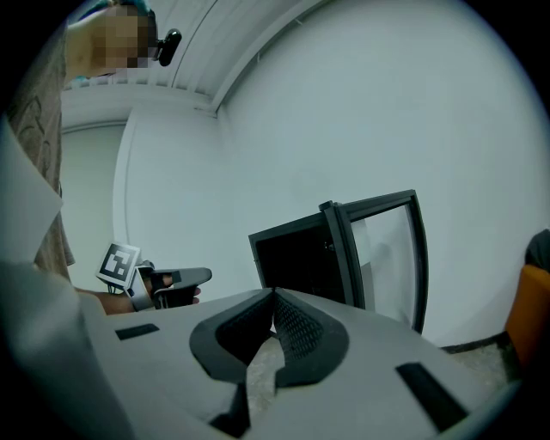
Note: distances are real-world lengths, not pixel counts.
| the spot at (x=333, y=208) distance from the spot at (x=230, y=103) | 182.9 cm |
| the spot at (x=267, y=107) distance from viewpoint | 89.2 cm |
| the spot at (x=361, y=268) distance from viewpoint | 26.6 cm |
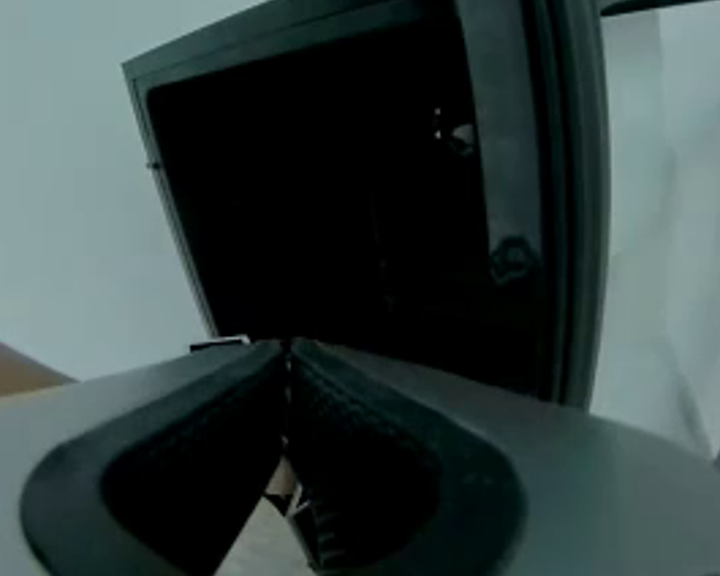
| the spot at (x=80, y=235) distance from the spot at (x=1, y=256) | 18.8 cm |
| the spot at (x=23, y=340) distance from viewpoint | 81.6 cm |
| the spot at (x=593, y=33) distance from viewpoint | 9.7 cm |
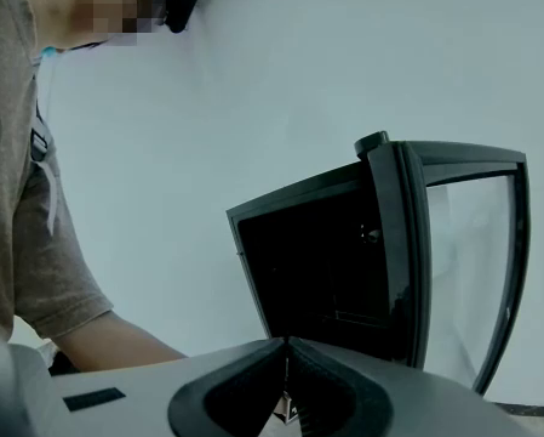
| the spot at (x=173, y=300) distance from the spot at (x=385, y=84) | 124.1 cm |
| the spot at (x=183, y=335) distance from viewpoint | 82.3 cm |
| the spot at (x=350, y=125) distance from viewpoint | 55.2 cm |
